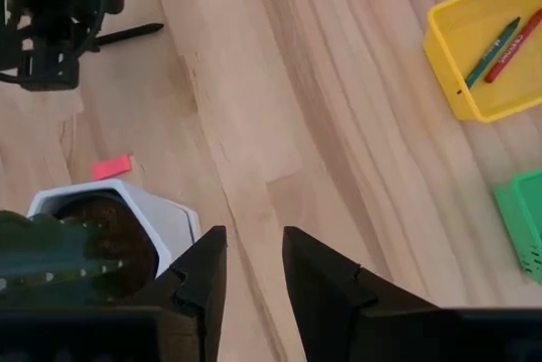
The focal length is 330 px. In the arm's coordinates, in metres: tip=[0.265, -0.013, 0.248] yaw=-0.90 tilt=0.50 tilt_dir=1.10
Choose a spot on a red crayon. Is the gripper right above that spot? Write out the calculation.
Red crayon: at (517, 47)
Where the gripper would land: (288, 220)
Offset right in the image ≈ 0.225 m
Offset up in the image ≈ 0.171 m
Image right, in the arm's axes = (cos(yaw), sin(yaw)) = (cos(-0.90), sin(-0.90)) = (0.622, -0.783)
Image up, in the arm's axes = (-sin(yaw), cos(yaw)) = (0.783, 0.622)
Move = offset right * image right + offset up * image up = 0.225 * (0.622, -0.783) + 0.171 * (0.783, 0.622) = (0.274, -0.070) m
New position = tip + move = (0.265, -0.013) + (0.274, -0.070) = (0.539, -0.083) m
Distance to move = sqrt(0.274^2 + (-0.070)^2) = 0.283 m
Lined up (within 0.02 m)? 0.283 >= 0.02, so no
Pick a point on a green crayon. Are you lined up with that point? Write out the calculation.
Green crayon: at (486, 59)
Where the gripper would land: (288, 220)
Offset right in the image ≈ 0.197 m
Offset up in the image ≈ 0.161 m
Image right, in the arm's axes = (cos(yaw), sin(yaw)) = (cos(-0.90), sin(-0.90)) = (0.622, -0.783)
Image up, in the arm's axes = (-sin(yaw), cos(yaw)) = (0.783, 0.622)
Move = offset right * image right + offset up * image up = 0.197 * (0.622, -0.783) + 0.161 * (0.783, 0.622) = (0.249, -0.054) m
New position = tip + move = (0.265, -0.013) + (0.249, -0.054) = (0.514, -0.067) m
Distance to move = sqrt(0.249^2 + (-0.054)^2) = 0.255 m
Lined up (within 0.02 m)? 0.255 >= 0.02, so no
